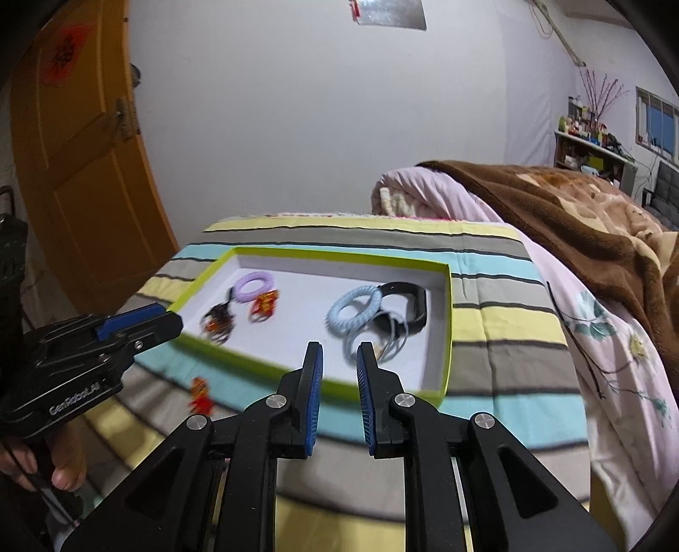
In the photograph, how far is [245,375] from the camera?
21.4cm

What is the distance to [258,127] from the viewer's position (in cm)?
105.3

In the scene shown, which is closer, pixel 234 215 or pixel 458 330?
pixel 458 330

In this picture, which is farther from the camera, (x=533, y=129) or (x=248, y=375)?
(x=533, y=129)

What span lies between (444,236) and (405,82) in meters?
1.20

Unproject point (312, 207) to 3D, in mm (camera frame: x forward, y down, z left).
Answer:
(1374, -424, 134)

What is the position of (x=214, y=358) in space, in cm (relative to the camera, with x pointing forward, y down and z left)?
(23.1, 7.1, 12.1)

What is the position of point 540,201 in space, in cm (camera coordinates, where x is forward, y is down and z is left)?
(44.8, -19.5, -47.3)

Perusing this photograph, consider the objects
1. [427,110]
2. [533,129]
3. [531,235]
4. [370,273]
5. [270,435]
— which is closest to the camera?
[270,435]

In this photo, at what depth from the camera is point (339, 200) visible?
137.8 centimetres

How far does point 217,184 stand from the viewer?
46.38 inches

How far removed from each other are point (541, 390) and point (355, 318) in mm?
181

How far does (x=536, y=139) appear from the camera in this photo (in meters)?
1.31

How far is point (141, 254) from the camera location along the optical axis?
944 mm

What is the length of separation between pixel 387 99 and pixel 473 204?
0.98 m

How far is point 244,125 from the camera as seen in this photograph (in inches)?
40.61

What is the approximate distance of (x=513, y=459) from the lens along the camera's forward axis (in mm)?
48

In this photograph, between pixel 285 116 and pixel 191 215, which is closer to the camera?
pixel 285 116

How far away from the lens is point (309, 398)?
84mm

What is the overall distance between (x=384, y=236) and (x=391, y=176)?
394 mm

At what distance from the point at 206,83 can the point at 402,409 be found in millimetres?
1421

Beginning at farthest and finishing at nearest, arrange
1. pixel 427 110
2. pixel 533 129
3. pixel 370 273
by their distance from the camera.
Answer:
pixel 533 129 → pixel 427 110 → pixel 370 273

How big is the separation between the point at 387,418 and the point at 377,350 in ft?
0.45
